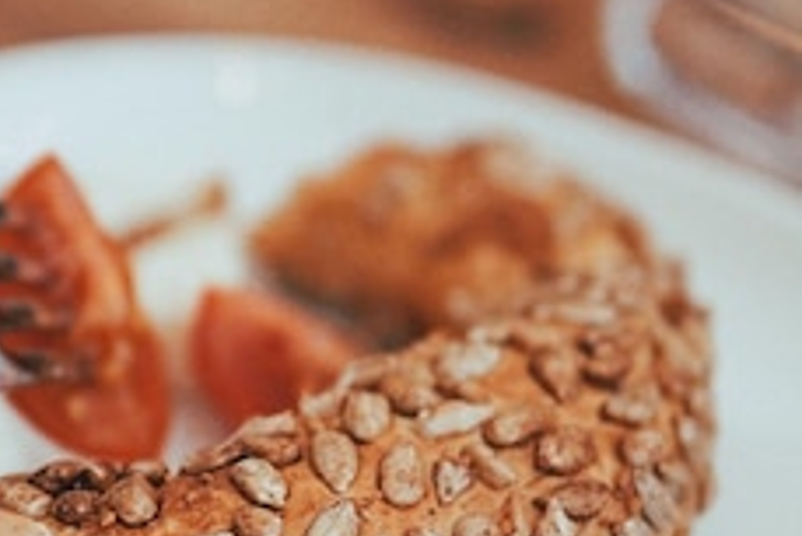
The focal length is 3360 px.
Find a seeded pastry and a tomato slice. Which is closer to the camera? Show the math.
Seeded pastry: at (264, 527), depth ~ 50.7 cm
Tomato slice: at (82, 324), depth ~ 57.6 cm
Compare the depths: 50.7 < 57.6
Answer: seeded pastry
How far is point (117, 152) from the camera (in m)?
0.67
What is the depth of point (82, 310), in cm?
57.8
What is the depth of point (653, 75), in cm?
74.2
